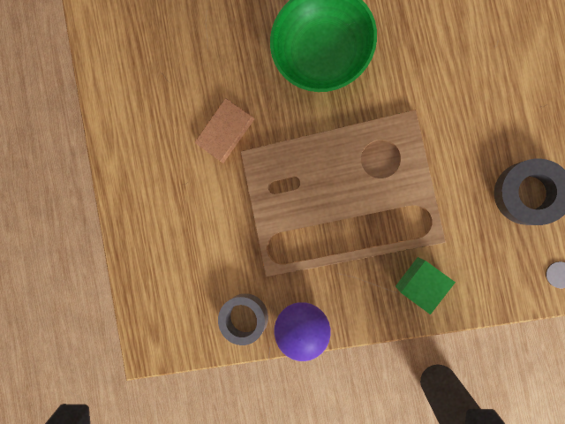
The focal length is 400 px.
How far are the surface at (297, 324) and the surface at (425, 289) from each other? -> 11.8 cm
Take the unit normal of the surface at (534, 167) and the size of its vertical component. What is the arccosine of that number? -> 0°
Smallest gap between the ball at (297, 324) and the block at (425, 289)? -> 7.1 cm
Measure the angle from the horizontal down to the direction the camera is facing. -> 82°
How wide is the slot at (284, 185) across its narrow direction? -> 1.4 cm
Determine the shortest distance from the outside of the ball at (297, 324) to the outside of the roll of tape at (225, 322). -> 1.2 cm
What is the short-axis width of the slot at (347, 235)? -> 3.2 cm
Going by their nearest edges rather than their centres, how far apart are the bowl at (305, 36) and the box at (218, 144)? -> 5.0 cm
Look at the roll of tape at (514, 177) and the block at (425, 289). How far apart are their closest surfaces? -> 8.0 cm
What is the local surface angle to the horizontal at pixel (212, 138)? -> 0°
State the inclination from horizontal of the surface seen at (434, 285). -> 0°
